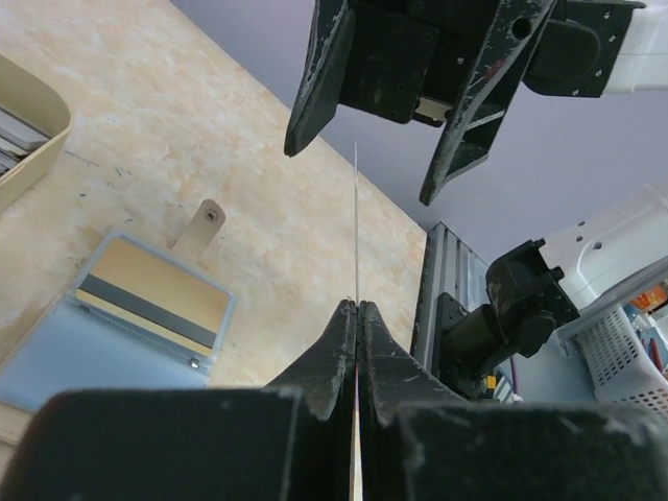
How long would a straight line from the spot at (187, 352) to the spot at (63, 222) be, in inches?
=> 4.7 inches
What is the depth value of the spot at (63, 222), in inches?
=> 11.9 inches
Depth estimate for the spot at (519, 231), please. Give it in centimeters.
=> 75.5 centimeters
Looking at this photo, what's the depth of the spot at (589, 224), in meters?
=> 0.415 meters
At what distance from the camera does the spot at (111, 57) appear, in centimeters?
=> 45.9 centimeters
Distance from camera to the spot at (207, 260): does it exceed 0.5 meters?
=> no
